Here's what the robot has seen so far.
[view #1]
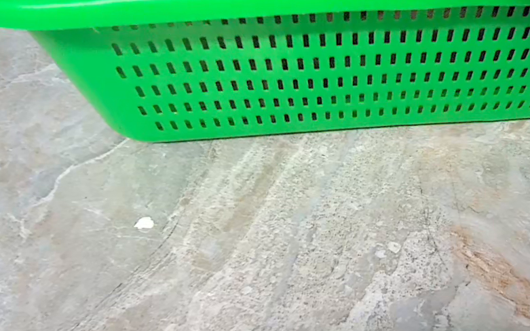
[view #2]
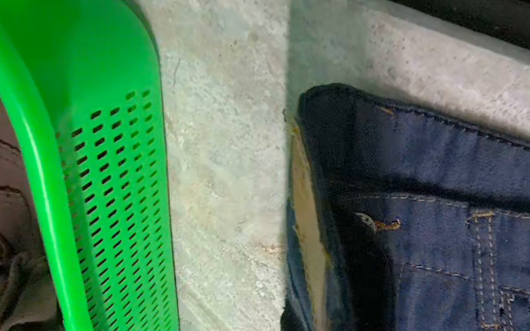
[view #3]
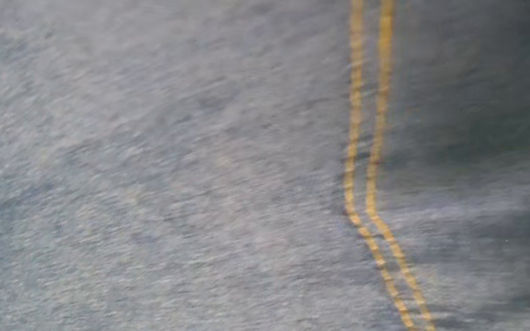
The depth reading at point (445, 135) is 11.2 cm.
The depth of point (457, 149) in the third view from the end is 24.6 cm.
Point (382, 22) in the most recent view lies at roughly 11.3 cm from the camera.
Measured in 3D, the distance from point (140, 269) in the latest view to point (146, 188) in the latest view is 3.6 cm.
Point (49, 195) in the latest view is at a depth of 20.9 cm.
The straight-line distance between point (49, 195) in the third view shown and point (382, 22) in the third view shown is 15.4 cm.
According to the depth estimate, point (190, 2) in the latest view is 14.2 cm from the camera.
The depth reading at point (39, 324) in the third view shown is 25.1 cm.
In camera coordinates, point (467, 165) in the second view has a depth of 18.6 cm.
